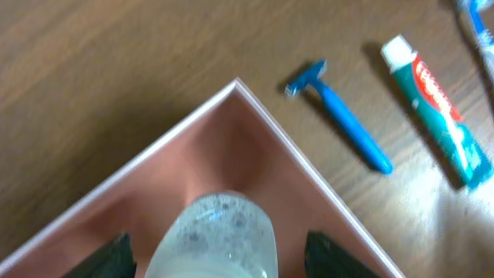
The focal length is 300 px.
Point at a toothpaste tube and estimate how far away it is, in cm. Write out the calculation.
Location: (439, 114)
Opposite edges: (390, 41), (483, 180)
Span in pixels = sqrt((483 - 390)^2 + (180 - 41)^2) = 167 px
Actual span ≈ 14.4 cm
Depth = focal length * actual span / span in pixels = 300 * 14.4 / 167 = 25.9 cm
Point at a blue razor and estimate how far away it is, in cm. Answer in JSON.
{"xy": [356, 133], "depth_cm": 25.0}
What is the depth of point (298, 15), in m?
0.274
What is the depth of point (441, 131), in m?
0.248
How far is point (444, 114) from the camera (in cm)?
24.5
